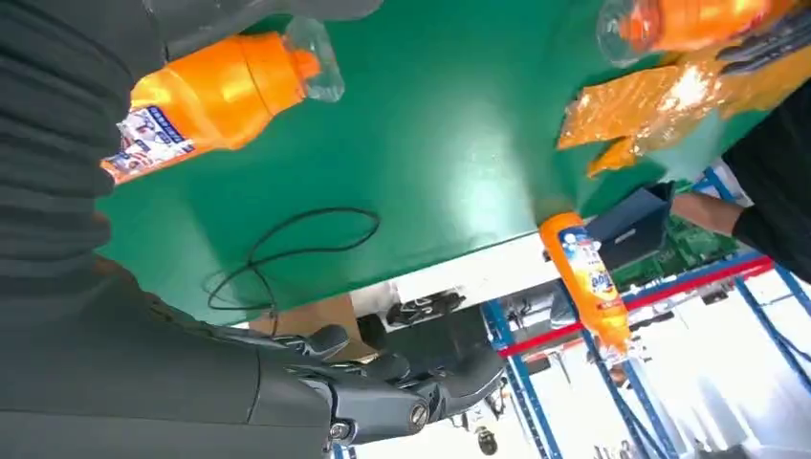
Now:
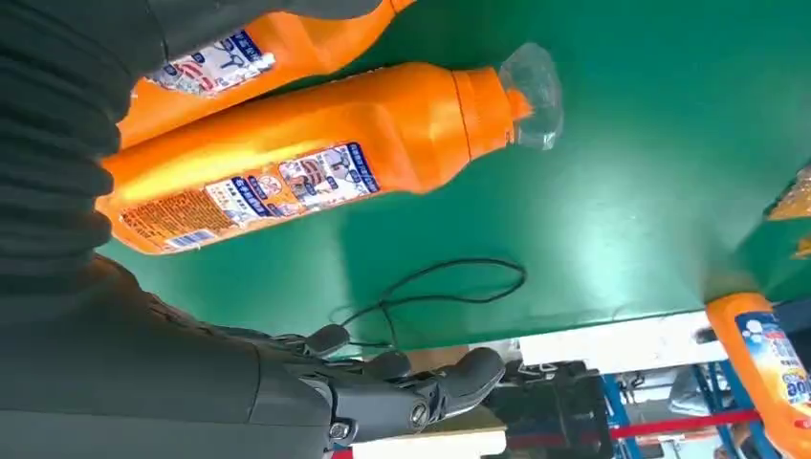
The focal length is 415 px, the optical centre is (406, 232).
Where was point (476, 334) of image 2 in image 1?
[355, 281]
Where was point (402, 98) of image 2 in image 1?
[190, 62]
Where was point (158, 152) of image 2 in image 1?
out of view
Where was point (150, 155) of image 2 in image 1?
out of view
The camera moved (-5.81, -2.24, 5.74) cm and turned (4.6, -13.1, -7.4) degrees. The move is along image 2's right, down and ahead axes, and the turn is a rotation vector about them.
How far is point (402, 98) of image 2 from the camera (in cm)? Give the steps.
In image 1: (190, 62)
Lens distortion: small
With the camera's turn undone = (190, 62) rotated by (-4.6, 13.1, 7.4) degrees = (322, 94)
Parallax in x = 322 - 402 = -80 px
Pixels from centre = 322 - 406 = -84 px
Depth = (focal length * move right - pixels from centre * move ahead) / parallax = (415 * (-5.81) - (-84) * 5.74) / (-80) = (-2411.15 - (-482.16)) / (-80) = -1928.99 / (-80) = 24.1 cm
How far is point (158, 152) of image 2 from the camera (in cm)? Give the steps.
In image 1: out of view, so can't triangulate
Depth: about 24.6 cm
